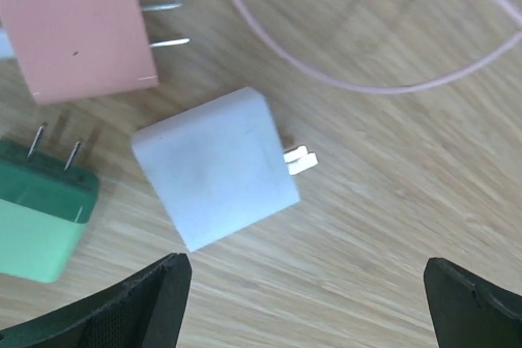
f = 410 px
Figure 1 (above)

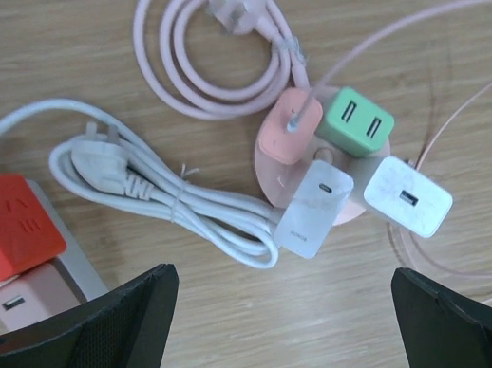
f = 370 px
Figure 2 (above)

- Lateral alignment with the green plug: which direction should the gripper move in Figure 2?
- Right.
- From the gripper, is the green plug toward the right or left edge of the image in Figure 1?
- Left.
